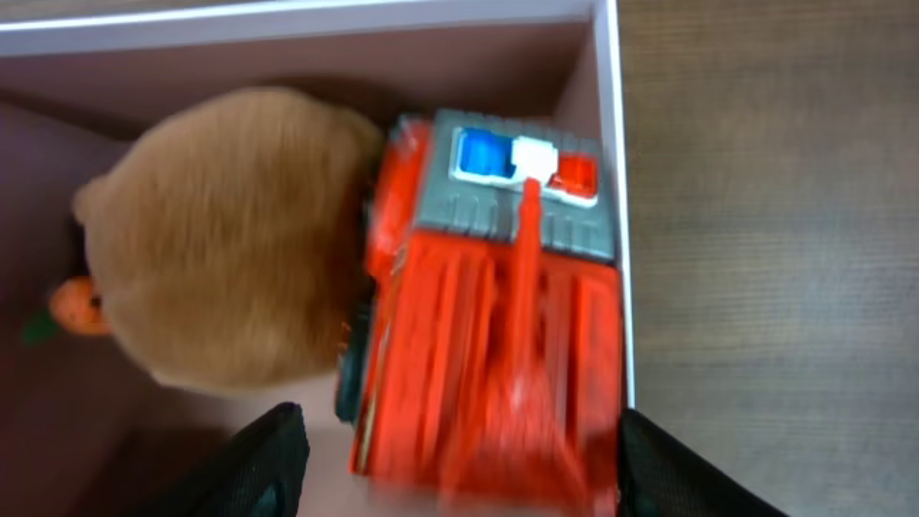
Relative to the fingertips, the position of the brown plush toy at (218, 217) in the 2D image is higher.
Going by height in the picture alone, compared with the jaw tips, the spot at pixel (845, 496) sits lower.
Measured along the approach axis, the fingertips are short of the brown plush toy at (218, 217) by 4.4 cm.
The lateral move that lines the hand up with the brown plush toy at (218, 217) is 6.3 cm left.
